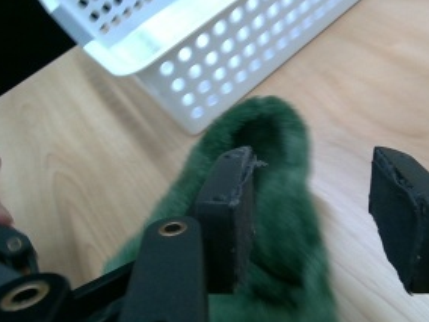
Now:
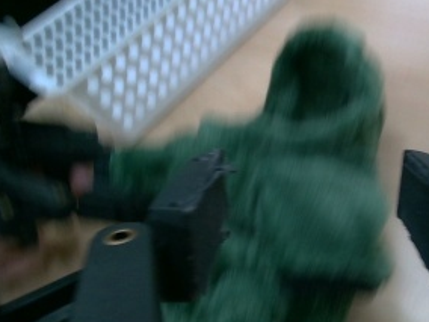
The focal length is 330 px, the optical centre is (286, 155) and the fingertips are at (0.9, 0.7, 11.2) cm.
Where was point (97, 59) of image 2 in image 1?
[174, 34]
